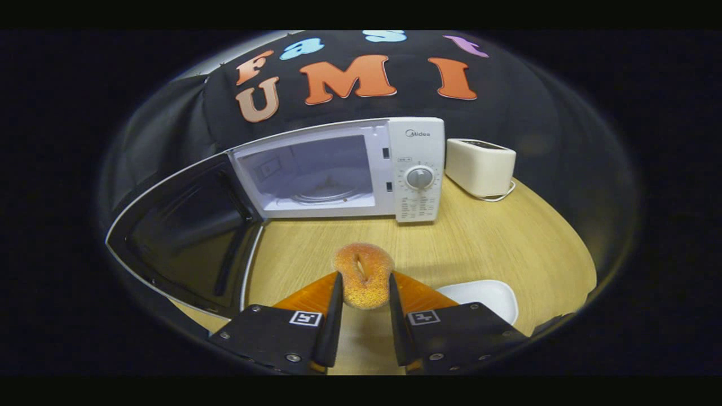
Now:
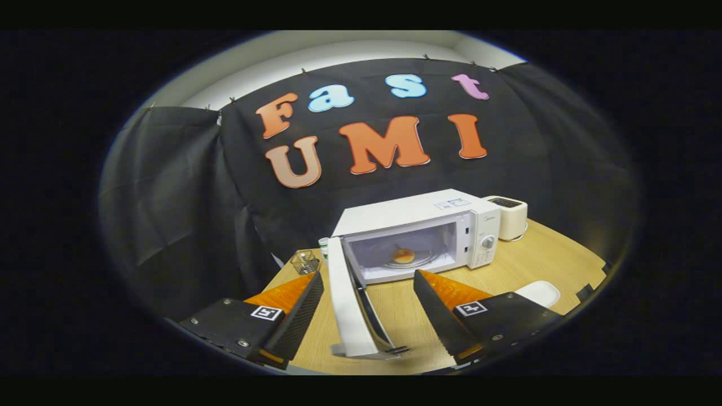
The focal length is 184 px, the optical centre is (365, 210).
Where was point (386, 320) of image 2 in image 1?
[262, 263]
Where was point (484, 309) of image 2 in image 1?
on the gripper
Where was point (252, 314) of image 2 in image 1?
on the gripper
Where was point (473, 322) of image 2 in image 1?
on the gripper
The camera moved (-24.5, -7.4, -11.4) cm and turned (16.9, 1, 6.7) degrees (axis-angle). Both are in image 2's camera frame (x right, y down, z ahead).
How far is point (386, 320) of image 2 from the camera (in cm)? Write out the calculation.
Match in image 1: (262, 263)
Lens distortion: too large to triangulate
Estimated depth ≈ 37.7 cm
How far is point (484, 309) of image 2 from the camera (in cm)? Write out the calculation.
Match in image 1: it moves with the camera, so can't triangulate
Estimated depth ≈ 6.5 cm
